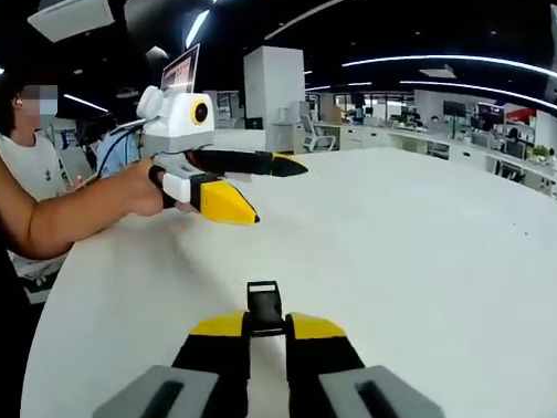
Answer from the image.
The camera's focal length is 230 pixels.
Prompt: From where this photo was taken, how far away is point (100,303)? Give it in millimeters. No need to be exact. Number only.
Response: 156

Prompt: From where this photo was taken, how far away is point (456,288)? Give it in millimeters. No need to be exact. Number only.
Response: 157

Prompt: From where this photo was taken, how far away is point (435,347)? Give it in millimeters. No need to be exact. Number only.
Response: 110

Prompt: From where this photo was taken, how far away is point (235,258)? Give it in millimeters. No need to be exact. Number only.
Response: 233

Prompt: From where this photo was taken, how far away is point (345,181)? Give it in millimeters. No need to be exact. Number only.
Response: 474

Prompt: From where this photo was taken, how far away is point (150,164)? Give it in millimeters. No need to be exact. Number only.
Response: 227

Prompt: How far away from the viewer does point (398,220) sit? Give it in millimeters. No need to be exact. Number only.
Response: 293

